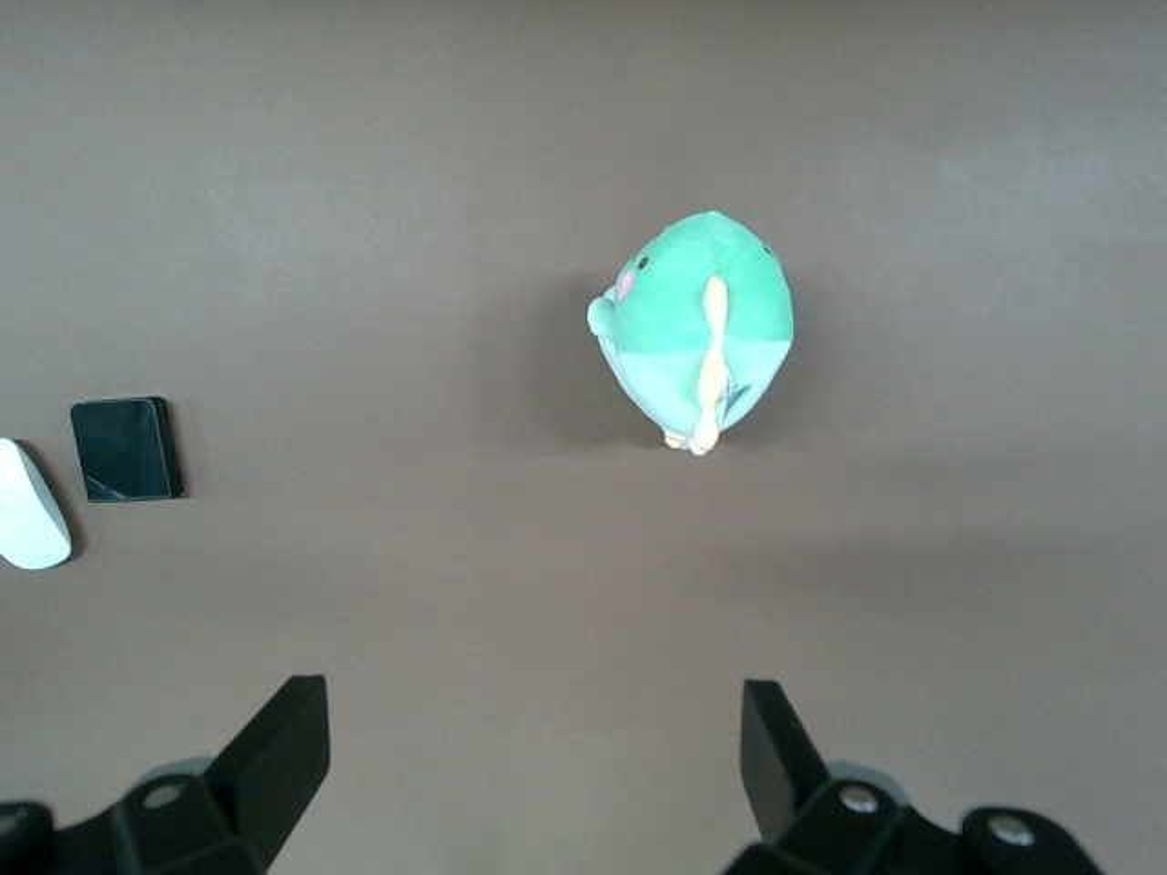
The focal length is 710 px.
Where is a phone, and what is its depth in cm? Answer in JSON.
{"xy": [124, 449], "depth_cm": 57.3}
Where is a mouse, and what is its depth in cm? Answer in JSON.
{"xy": [31, 505], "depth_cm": 58.5}
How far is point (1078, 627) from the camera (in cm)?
57.9
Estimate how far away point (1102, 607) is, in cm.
57.6
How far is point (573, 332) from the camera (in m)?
0.554
